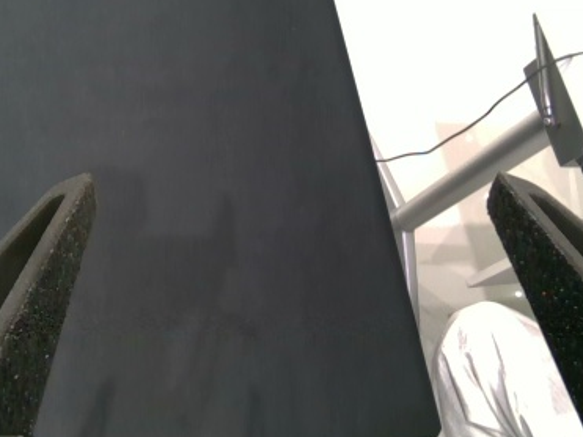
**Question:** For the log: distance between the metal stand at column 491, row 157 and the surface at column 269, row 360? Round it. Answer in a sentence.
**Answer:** The estimated distance from the surface at column 269, row 360 to the metal stand at column 491, row 157 is 64 centimeters.

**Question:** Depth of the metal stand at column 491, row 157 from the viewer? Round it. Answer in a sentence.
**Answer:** The metal stand at column 491, row 157 has a depth from the camera of 88 centimeters.

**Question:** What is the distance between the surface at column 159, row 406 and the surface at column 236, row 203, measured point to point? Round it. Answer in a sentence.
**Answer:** The surface at column 159, row 406 and the surface at column 236, row 203 are 16 centimeters apart.

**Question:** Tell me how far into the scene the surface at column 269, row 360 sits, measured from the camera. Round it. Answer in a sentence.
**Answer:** As far as I can tell, the surface at column 269, row 360 is 37 centimeters from the camera.

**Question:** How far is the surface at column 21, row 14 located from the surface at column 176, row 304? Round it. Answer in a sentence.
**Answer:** The distance of the surface at column 21, row 14 from the surface at column 176, row 304 is about 28 centimeters.

